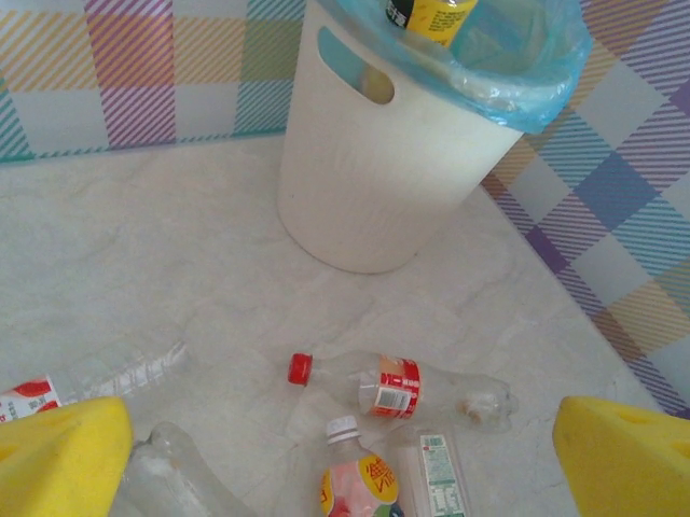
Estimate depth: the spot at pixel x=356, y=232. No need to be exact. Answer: approximately 0.48 m
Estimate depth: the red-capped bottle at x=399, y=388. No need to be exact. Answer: approximately 0.41 m
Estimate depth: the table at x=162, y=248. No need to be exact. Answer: approximately 0.49 m
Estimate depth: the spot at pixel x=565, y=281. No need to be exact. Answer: approximately 0.73 m
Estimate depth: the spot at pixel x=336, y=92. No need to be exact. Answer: approximately 0.36 m
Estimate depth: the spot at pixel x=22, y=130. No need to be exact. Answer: approximately 0.50 m
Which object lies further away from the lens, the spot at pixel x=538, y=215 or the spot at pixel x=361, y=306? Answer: the spot at pixel x=538, y=215
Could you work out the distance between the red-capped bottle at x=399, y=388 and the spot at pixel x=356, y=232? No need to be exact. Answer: approximately 0.17 m
